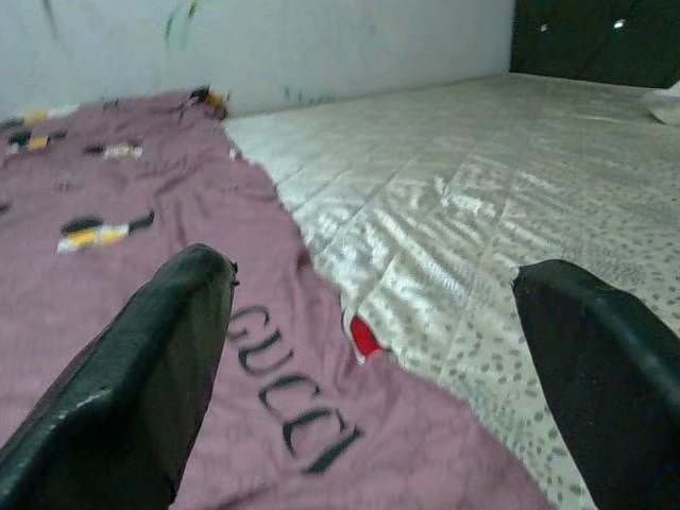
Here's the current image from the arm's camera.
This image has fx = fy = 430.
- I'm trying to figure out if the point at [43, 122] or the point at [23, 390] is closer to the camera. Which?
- The point at [23, 390]
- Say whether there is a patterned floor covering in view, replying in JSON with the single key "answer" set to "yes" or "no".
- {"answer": "yes"}
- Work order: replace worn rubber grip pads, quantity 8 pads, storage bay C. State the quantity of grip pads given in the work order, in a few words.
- 8 pads
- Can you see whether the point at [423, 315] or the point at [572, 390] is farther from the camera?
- The point at [423, 315]
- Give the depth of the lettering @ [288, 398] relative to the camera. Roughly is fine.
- Approx. 29 cm
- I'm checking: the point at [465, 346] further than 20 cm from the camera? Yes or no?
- Yes
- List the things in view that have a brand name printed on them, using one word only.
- Cloth
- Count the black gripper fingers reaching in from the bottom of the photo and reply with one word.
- Two
